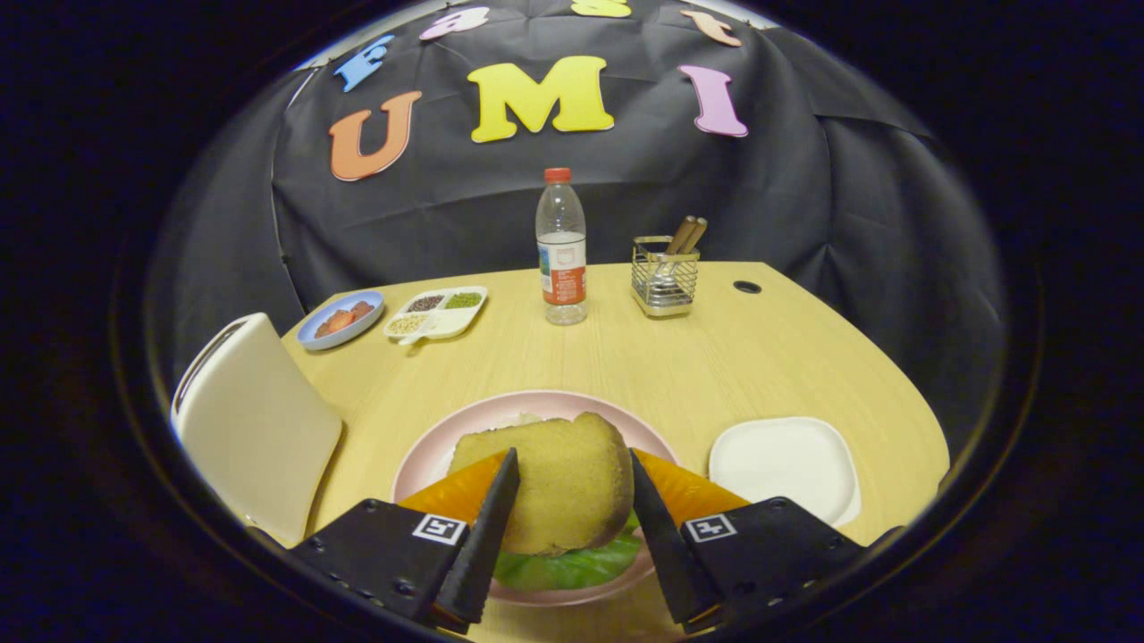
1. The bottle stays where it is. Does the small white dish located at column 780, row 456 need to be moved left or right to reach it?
Left
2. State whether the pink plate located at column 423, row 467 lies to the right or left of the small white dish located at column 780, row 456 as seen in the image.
Left
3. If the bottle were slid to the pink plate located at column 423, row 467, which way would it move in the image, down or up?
Down
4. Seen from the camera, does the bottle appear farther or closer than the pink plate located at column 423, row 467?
Farther
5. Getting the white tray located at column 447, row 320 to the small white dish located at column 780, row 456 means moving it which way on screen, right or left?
Right
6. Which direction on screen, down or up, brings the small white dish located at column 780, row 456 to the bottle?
Up
